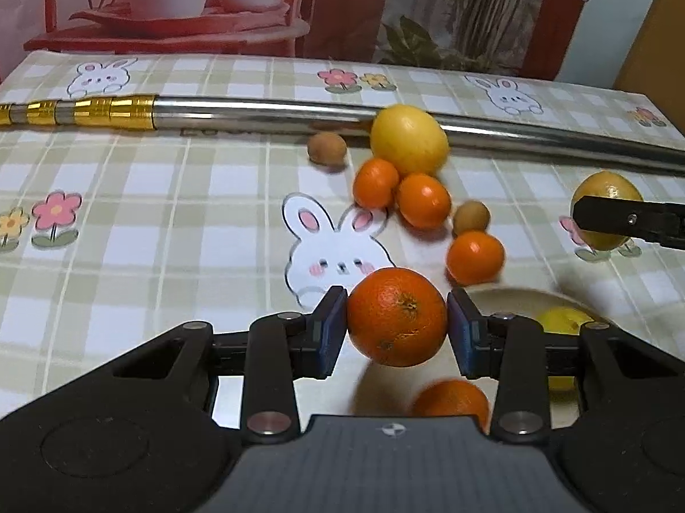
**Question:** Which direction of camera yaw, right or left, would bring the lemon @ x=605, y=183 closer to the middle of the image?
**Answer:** right

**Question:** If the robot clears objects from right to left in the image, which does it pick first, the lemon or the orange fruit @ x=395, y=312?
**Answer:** the lemon

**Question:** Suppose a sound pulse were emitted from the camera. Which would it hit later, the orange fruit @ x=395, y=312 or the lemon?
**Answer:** the lemon

